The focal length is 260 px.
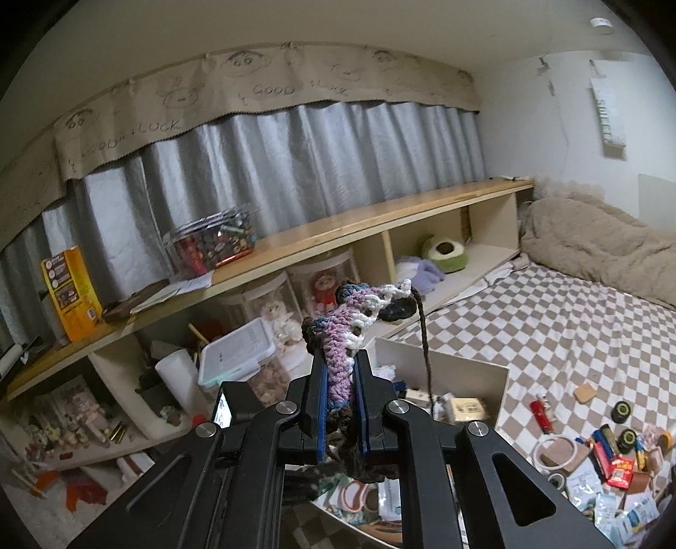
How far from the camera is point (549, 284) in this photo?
682 millimetres

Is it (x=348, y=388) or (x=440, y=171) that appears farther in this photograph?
(x=440, y=171)

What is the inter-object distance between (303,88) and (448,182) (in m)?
0.748

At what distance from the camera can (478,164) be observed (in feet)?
3.649

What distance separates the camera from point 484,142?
1089 millimetres

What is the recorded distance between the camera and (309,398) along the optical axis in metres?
0.081

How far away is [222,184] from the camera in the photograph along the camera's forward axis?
63.7 centimetres

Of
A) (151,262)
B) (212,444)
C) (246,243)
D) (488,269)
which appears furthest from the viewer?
(488,269)

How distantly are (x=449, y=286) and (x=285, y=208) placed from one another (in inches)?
22.40

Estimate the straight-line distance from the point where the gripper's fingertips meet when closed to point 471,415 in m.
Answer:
0.343

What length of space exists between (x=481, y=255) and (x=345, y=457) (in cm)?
105.7

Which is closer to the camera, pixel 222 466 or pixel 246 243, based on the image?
pixel 222 466

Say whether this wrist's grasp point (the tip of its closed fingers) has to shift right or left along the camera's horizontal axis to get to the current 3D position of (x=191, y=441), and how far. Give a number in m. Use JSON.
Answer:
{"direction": "left", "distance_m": 0.044}

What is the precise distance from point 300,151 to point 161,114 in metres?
0.460

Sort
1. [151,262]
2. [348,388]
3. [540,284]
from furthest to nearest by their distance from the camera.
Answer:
[540,284] > [151,262] > [348,388]

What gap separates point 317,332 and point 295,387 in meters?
0.035

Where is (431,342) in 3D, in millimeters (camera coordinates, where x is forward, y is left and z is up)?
(608, -223, -126)

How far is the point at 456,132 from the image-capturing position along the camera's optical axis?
0.984 metres

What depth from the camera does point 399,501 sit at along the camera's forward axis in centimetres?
23.8

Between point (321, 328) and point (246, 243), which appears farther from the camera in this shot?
point (246, 243)

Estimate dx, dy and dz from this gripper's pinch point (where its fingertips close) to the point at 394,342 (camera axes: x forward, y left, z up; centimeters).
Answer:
(33.6, -9.8, -5.7)

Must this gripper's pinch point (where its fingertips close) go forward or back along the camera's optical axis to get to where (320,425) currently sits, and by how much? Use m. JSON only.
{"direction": "back", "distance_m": 0.057}

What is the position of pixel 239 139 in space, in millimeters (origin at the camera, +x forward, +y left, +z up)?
(615, 288, 434)

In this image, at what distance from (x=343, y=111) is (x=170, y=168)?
0.586m

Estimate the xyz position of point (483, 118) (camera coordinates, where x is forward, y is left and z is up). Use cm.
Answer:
(101.7, -77.0, 92.8)

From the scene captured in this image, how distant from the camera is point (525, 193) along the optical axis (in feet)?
2.976

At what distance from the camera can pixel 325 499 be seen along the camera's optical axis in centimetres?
30.3
